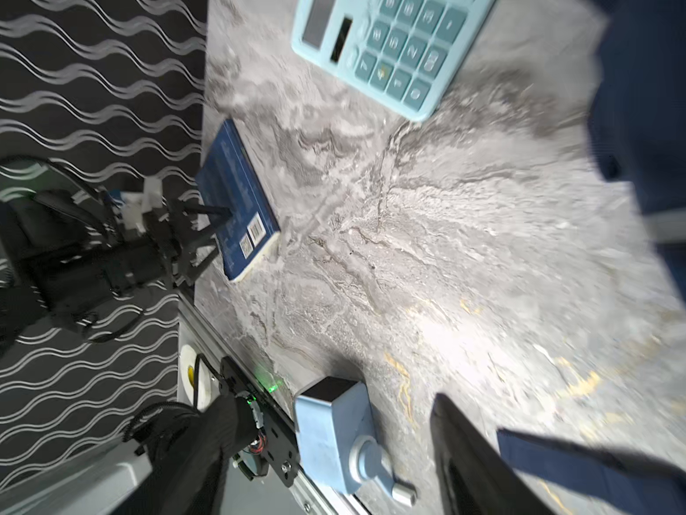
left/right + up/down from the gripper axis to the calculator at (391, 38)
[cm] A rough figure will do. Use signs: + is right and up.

4, 12

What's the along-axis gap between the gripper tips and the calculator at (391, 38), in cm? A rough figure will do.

21

